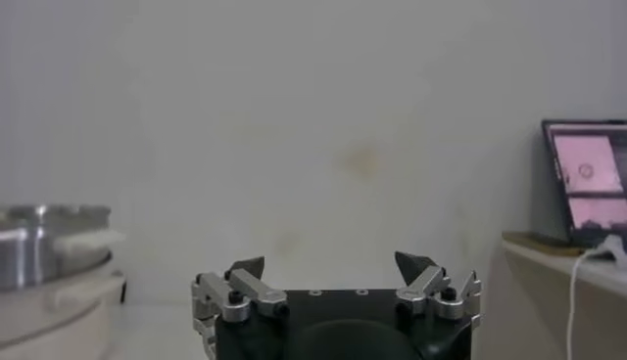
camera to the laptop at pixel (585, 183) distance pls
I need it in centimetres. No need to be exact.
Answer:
60 centimetres
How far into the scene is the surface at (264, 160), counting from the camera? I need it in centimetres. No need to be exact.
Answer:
67 centimetres
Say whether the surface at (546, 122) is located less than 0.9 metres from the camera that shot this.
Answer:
Yep
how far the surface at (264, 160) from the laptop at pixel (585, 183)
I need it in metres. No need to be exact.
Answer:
0.62 metres
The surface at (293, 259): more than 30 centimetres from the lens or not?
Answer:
Yep
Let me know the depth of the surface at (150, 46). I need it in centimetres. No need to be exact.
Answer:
65 centimetres
